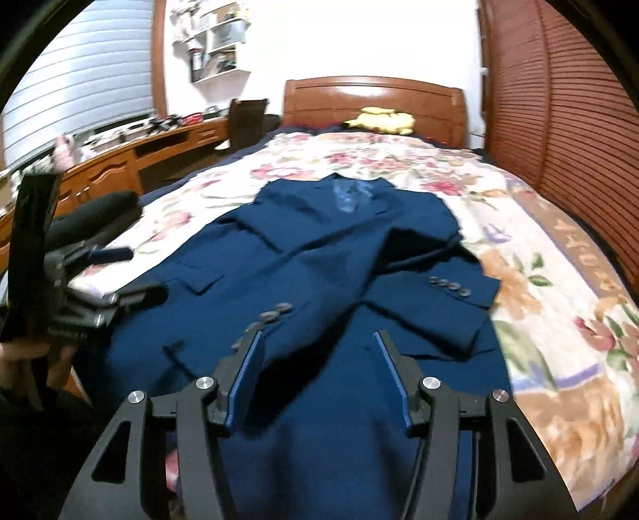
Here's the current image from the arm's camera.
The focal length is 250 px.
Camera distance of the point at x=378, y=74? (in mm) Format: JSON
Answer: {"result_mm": 1456}
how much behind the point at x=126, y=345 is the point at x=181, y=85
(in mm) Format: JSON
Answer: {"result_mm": 1331}
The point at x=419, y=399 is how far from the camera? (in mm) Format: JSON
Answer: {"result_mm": 67}
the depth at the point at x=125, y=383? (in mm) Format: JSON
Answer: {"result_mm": 145}
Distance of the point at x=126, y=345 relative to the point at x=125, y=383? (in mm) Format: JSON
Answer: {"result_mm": 40}
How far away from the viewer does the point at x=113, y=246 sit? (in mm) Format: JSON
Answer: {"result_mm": 407}
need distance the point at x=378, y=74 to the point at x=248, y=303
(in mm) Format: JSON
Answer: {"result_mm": 2030}
